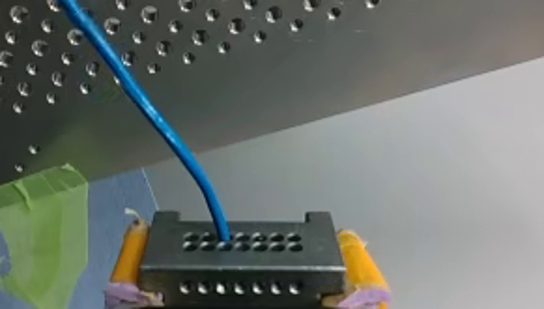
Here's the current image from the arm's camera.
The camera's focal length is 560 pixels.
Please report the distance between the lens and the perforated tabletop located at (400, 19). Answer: Around 30.6 cm.
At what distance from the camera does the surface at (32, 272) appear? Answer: Around 34.4 cm.
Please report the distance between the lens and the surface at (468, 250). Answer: Around 67.1 cm.
